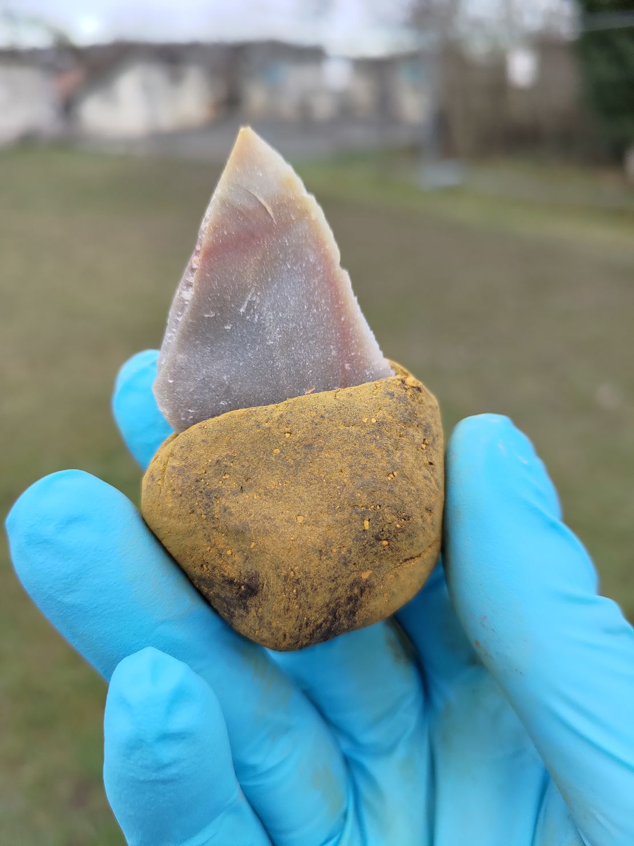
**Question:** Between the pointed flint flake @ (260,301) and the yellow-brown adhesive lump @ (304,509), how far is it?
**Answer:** 3.5 centimeters.

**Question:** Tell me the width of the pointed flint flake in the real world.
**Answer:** 4.2 centimeters.

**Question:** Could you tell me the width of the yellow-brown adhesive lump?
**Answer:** 4.5 centimeters.

